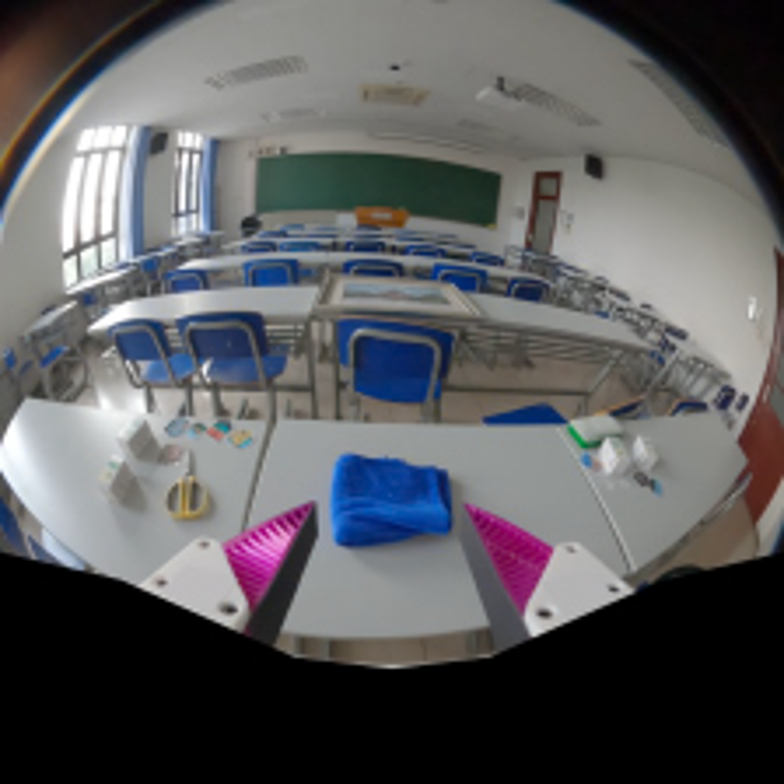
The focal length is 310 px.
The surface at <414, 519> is 4.8 centimetres above the work surface.
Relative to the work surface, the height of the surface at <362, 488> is 2.1 centimetres.
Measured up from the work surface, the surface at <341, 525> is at 3.5 centimetres.
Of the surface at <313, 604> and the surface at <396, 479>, the surface at <313, 604> is lower.
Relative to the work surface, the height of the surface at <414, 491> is 1.8 centimetres.
